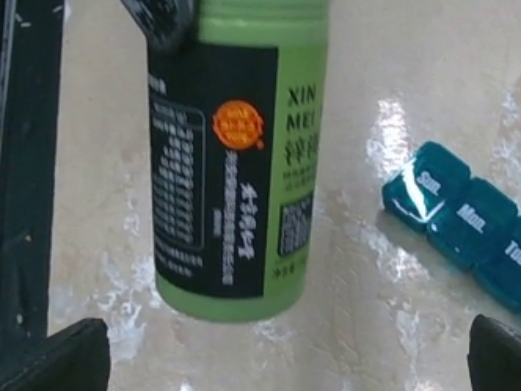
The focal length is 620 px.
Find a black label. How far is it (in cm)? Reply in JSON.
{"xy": [242, 124], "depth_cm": 15.6}
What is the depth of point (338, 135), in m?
0.34
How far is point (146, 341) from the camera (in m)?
0.31
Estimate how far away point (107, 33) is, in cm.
36.7
